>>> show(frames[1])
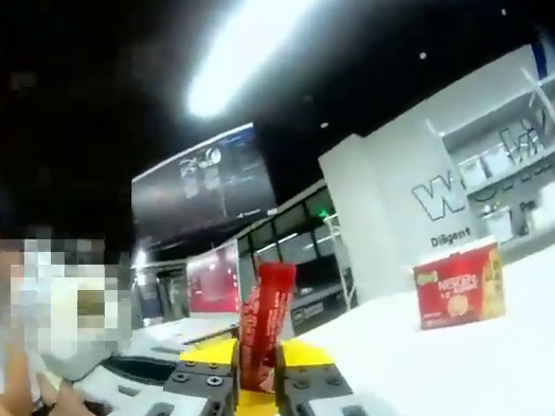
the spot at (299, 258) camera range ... 427 centimeters
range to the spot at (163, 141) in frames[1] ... 217 centimeters
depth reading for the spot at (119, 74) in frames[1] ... 126 centimeters
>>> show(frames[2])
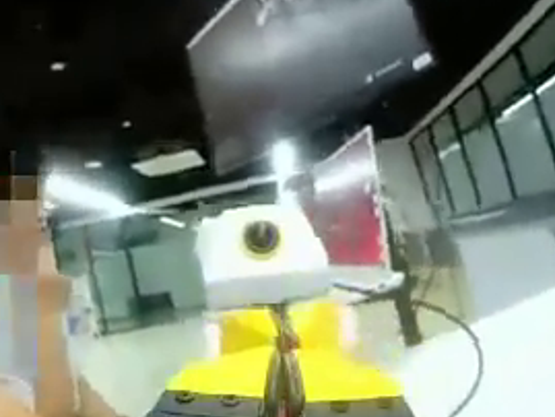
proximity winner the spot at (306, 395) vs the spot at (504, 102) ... The spot at (306, 395)
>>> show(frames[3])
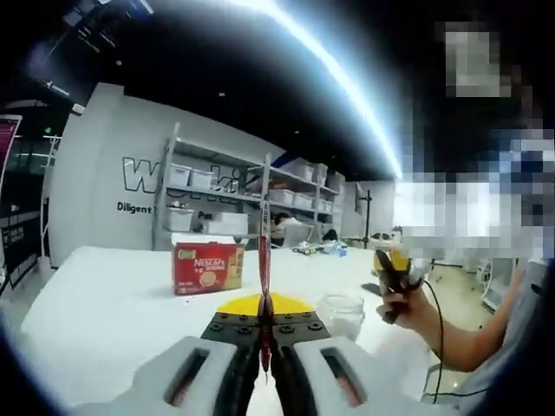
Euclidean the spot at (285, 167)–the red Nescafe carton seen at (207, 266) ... 381 centimeters
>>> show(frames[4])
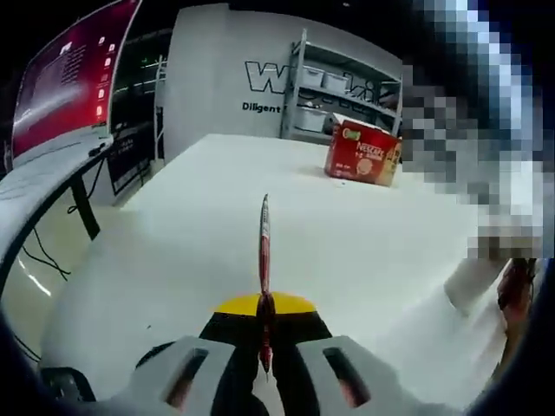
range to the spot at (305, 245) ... 24 centimeters
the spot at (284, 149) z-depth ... 74 centimeters
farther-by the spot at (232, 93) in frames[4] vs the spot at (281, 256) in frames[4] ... 190 centimeters
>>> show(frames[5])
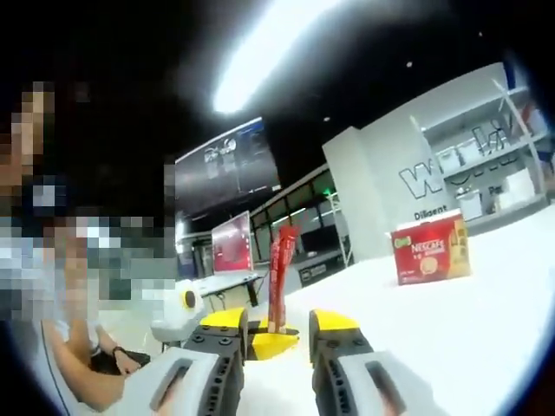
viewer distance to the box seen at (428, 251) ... 38 centimeters
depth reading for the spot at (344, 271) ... 96 centimeters
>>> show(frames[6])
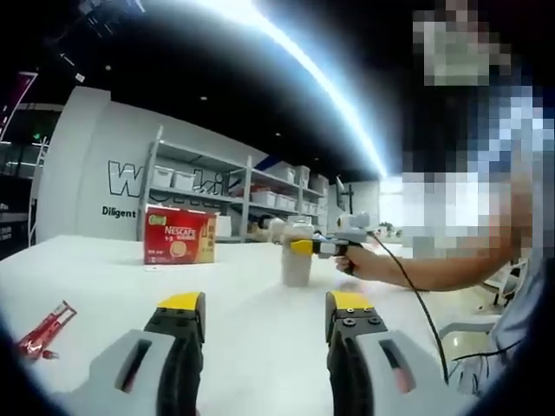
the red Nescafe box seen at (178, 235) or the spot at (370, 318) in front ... The spot at (370, 318)
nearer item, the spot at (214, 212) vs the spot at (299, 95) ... The spot at (299, 95)
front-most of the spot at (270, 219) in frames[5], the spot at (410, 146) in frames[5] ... The spot at (410, 146) in frames[5]
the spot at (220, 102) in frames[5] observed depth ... 160 centimeters
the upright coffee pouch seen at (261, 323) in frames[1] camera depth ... 10 centimeters
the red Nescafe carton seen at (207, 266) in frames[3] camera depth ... 52 centimeters
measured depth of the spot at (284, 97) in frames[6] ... 230 centimeters
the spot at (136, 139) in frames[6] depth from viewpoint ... 200 centimeters
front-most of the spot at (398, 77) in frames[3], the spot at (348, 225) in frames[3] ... The spot at (398, 77) in frames[3]
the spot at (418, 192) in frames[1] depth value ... 236 centimeters
